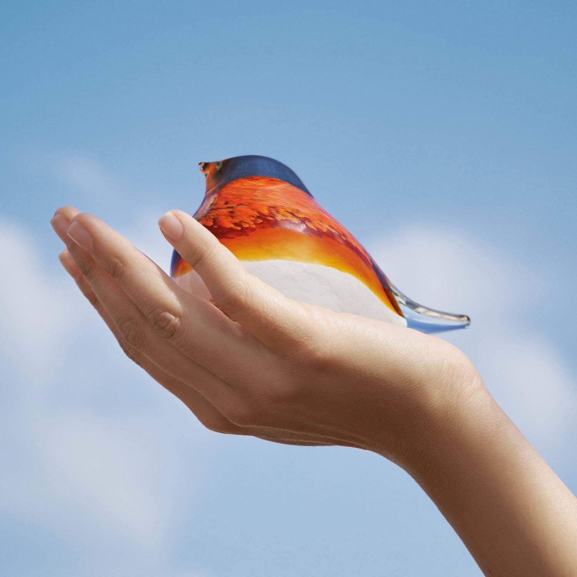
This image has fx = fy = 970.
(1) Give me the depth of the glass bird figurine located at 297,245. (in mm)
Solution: 384 mm
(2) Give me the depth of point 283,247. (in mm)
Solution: 383 mm
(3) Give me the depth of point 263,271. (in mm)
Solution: 379 mm
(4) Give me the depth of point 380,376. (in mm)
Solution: 358 mm
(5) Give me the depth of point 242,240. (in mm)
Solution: 384 mm
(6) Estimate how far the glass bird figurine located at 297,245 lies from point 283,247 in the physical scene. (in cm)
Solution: 0.6 cm
